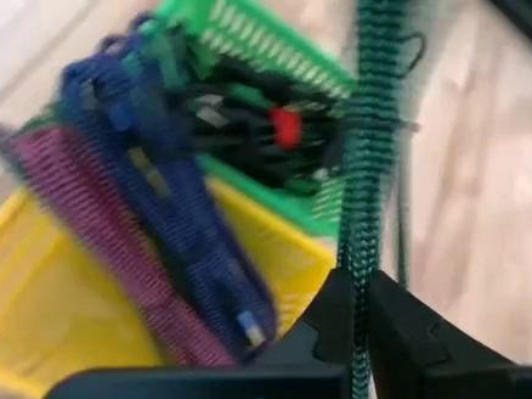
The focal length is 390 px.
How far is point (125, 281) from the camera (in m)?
0.162
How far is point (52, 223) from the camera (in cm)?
19.3
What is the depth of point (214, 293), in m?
0.193
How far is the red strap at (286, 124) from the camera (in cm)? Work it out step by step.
Real size ≈ 2.4 cm
Endpoints: (286, 110), (286, 149)
Size in the image = 149 - 110 = 39 px
Distance from the camera = focal length * real size / size in the image = 390 * 2.4 / 39 = 24.0 cm
